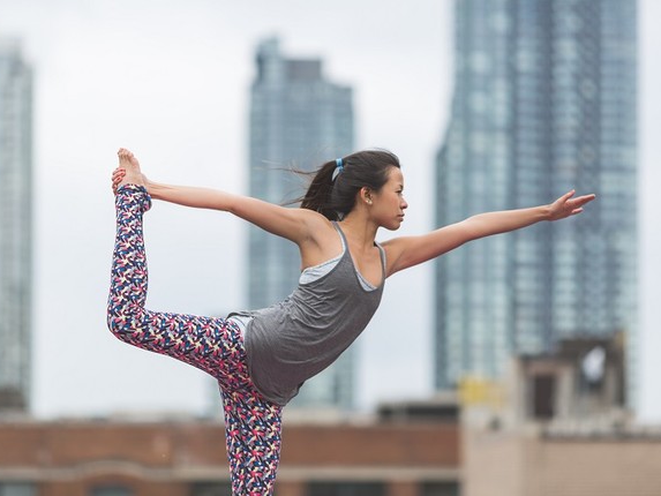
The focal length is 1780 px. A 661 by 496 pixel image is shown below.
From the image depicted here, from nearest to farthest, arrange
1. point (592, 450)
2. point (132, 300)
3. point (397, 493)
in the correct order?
point (132, 300) < point (592, 450) < point (397, 493)

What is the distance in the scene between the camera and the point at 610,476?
191ft

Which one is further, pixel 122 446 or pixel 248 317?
pixel 122 446

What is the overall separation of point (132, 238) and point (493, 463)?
192 ft

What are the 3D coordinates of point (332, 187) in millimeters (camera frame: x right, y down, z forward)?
(12, -322, 9469)

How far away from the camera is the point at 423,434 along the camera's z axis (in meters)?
78.0

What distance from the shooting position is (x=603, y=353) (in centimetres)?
7129

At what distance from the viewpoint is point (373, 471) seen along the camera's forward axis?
76.3 metres

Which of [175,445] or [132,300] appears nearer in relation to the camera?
[132,300]

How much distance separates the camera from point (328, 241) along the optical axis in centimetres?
919

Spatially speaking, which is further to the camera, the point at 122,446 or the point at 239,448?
the point at 122,446

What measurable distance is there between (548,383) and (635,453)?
17.8 meters

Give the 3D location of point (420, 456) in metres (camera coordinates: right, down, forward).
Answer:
(3.91, 9.04, 77.39)

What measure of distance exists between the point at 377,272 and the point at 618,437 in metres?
51.0

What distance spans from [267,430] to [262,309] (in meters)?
0.63

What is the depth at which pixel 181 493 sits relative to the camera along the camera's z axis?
75.8 m

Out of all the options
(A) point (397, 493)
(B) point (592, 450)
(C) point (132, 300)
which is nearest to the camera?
(C) point (132, 300)

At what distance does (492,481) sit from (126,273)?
58576 mm

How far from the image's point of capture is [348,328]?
9188 mm

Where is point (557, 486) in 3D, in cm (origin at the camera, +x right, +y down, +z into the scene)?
(750, 786, 5881)

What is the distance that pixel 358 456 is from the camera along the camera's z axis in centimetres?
7669

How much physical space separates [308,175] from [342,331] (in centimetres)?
96

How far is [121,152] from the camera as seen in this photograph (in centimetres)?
911
